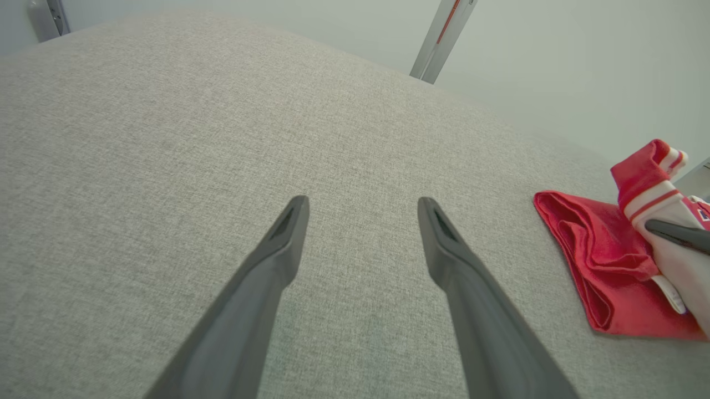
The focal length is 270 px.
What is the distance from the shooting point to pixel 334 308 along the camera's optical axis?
15.0 centimetres

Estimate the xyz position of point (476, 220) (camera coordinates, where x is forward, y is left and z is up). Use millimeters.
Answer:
(219, -98, -25)

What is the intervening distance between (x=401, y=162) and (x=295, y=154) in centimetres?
9.4

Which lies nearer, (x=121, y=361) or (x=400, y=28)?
(x=121, y=361)

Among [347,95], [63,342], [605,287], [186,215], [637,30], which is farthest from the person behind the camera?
[637,30]

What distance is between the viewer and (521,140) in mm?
356

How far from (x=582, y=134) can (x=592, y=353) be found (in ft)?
2.86

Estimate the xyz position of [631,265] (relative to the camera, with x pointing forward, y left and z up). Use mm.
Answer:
(190, -204, -56)

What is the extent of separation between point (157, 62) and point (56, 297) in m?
0.22

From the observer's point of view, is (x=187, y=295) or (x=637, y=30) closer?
(x=187, y=295)

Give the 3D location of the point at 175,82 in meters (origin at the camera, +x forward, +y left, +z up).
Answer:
(0.230, 0.157, 0.094)

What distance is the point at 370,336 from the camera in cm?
14.7

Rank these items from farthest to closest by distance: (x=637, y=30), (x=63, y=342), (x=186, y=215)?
(x=637, y=30), (x=186, y=215), (x=63, y=342)

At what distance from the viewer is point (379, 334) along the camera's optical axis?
0.15 m

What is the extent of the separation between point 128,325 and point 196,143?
0.12 m

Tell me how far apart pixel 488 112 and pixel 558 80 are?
50.5 centimetres

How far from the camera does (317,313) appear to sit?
0.478ft

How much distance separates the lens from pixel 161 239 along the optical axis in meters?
0.14

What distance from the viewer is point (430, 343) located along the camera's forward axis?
15.3 cm

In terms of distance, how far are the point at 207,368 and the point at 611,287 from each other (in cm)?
25.9

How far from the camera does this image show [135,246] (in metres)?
0.14

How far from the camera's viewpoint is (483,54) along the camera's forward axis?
0.69 meters

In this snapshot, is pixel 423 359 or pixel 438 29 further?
pixel 438 29
